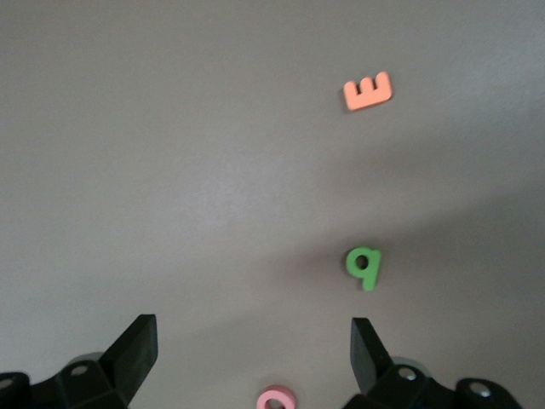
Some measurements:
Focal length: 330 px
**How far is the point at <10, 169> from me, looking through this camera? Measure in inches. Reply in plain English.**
From the viewpoint of this photo, the point at <10, 169> is 12.5 inches away.

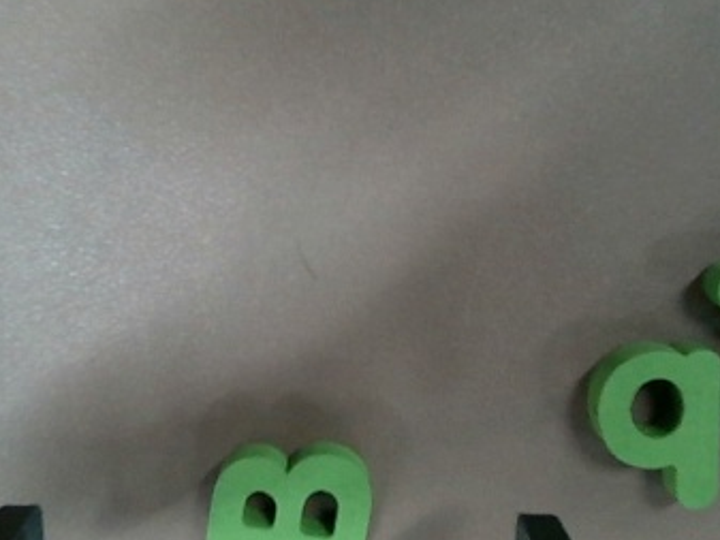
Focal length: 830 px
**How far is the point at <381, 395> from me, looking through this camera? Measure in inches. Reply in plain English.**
From the viewpoint of this photo, the point at <381, 395> is 6.6 inches away.

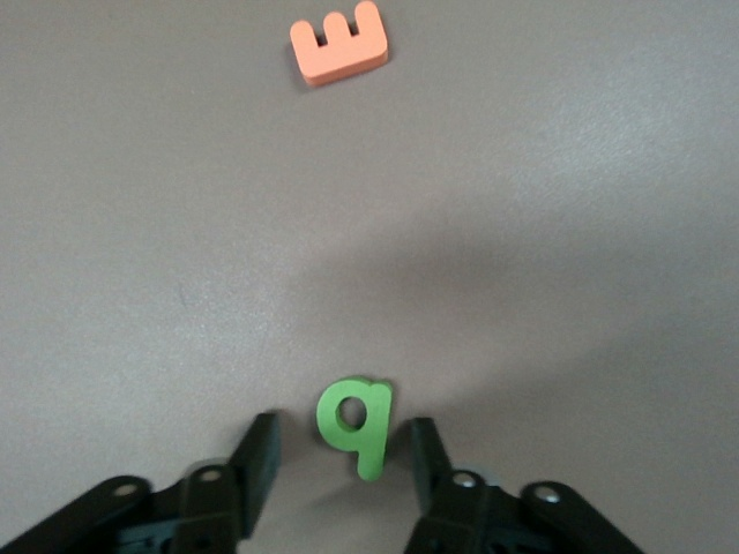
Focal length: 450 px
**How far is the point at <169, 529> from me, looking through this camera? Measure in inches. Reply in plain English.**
From the viewpoint of this photo, the point at <169, 529> is 4.0 inches away.

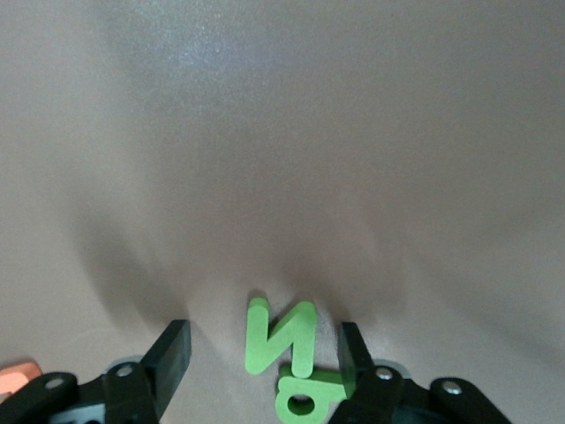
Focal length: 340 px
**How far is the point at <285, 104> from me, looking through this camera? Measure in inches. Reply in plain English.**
From the viewpoint of this photo, the point at <285, 104> is 5.4 inches away.

